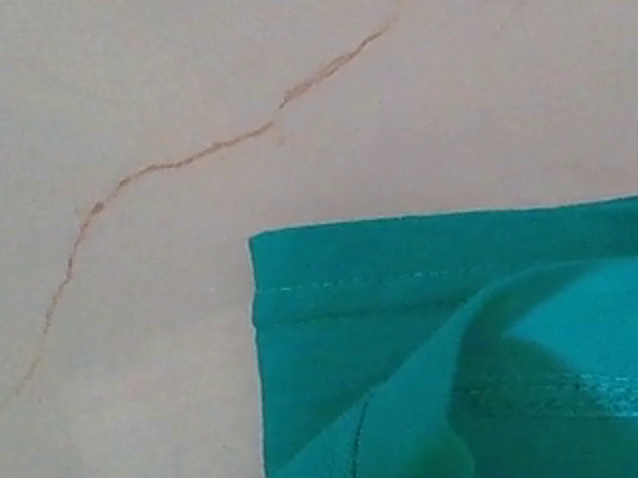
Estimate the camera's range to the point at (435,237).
13.7 centimetres
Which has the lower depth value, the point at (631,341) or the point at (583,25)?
the point at (631,341)
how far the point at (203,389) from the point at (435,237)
5.3 centimetres
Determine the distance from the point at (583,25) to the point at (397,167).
4.7 centimetres
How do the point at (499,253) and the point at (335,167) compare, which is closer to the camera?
the point at (499,253)
